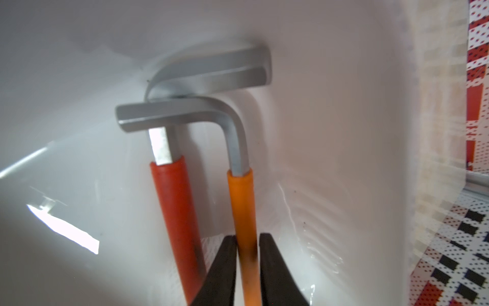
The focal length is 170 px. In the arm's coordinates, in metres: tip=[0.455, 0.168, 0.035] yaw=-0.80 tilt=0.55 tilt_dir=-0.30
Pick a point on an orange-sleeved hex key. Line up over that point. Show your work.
Orange-sleeved hex key: pixel (240, 201)
Going straight down, the gripper lands at: (246, 248)
Error right in the picture ≈ -0.009 m
Error up in the picture ≈ 0.034 m
Picture right, in the arm's axes = (cos(yaw), sin(yaw)) = (cos(-0.80), sin(-0.80)) = (0.697, -0.717)
Picture up, in the arm's axes = (-sin(yaw), cos(yaw)) = (0.717, 0.697)
Move = error right × picture right + error up × picture up = -0.009 × (0.697, -0.717) + 0.034 × (0.717, 0.697) = (0.018, 0.030) m
Goal = tip + move = (0.455, 0.168) + (0.018, 0.030) = (0.473, 0.198) m
Distance to move = √(0.018² + 0.030²) = 0.035 m
Lined up already (within 0.02 m)? 0.035 ≥ 0.02, so no
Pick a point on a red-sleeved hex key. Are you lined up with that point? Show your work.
Red-sleeved hex key: pixel (174, 201)
Going straight down, the gripper lands at: (246, 248)
Error right in the picture ≈ -0.035 m
Error up in the picture ≈ 0.034 m
Picture right, in the arm's axes = (cos(yaw), sin(yaw)) = (cos(-0.80), sin(-0.80)) = (0.697, -0.717)
Picture up, in the arm's axes = (-sin(yaw), cos(yaw)) = (0.717, 0.697)
Move = error right × picture right + error up × picture up = -0.035 × (0.697, -0.717) + 0.034 × (0.717, 0.697) = (0.000, 0.049) m
Goal = tip + move = (0.455, 0.168) + (0.000, 0.049) = (0.455, 0.217) m
Distance to move = √(0.000² + 0.049²) = 0.049 m
Lined up (within 0.02 m)? 0.049 ≥ 0.02, so no
